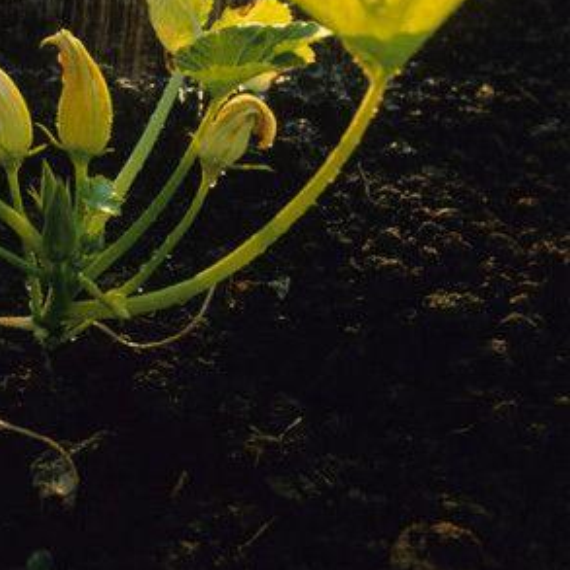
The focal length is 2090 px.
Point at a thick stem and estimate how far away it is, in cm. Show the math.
Pixel: (265, 232)
Endpoints: (74, 318), (386, 84)
Size in the image = √((386 - 74)² + (318 - 84)²) = 390 px
Physical size ≈ 18.3 cm
Depth = focal length · physical size / size in the image = 2090 · 18.3 / 390 = 98.1 cm
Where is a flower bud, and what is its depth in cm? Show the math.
Pixel: (82, 100)
Endpoints: (69, 32), (90, 158)
Size in the image = √((90 - 69)² + (158 - 32)²) = 128 px
Physical size ≈ 6.2 cm
Depth = focal length · physical size / size in the image = 2090 · 6.2 / 128 = 101.2 cm
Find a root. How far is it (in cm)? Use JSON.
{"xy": [14, 427], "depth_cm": 98.8}
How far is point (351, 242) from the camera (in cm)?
114.7
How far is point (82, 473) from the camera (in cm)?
99.2
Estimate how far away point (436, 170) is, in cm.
122.2
